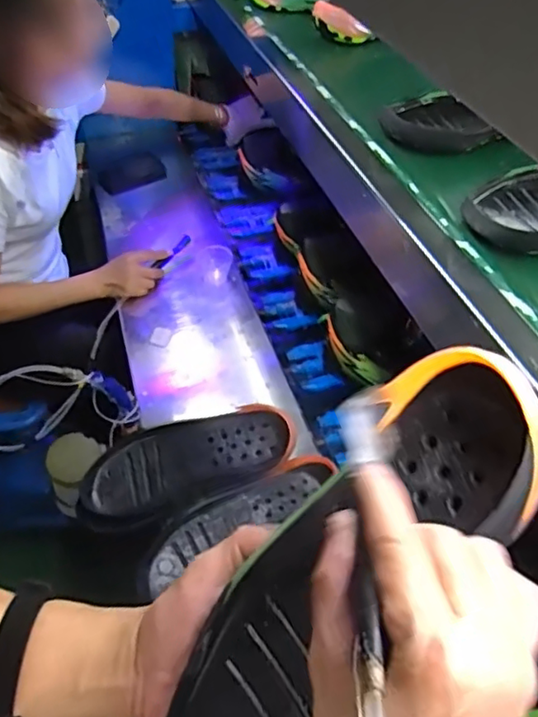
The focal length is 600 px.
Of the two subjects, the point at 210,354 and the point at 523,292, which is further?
the point at 210,354

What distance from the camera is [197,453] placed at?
2.677 feet

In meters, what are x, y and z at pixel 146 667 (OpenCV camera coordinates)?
(-0.073, 0.176, 0.372)

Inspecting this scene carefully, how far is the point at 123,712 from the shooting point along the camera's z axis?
379 mm

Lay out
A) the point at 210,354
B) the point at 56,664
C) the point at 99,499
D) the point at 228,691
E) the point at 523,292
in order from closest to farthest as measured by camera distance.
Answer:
the point at 228,691 < the point at 56,664 < the point at 523,292 < the point at 99,499 < the point at 210,354

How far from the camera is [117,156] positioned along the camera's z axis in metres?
1.577

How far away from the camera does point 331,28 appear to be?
918mm

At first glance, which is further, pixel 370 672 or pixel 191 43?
pixel 191 43

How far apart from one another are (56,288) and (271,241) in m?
0.455

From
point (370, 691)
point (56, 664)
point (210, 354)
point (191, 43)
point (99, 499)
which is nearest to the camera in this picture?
point (370, 691)

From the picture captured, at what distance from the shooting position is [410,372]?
35.2cm

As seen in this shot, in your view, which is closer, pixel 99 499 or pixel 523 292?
pixel 523 292

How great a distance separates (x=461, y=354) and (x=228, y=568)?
0.605 feet

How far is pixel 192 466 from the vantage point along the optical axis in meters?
0.815

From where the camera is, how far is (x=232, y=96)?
1.479m

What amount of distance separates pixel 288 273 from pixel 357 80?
14.99 inches

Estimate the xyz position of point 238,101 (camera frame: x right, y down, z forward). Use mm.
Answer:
(-77, -651, 1426)

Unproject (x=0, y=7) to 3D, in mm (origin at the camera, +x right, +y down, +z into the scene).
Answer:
(-438, -574, 870)

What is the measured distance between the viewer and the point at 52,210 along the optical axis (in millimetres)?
997

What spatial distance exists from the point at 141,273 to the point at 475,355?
815 millimetres

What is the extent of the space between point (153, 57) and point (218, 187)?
37.8cm

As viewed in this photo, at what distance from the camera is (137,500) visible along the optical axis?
806 mm

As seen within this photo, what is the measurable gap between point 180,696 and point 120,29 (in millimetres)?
1389
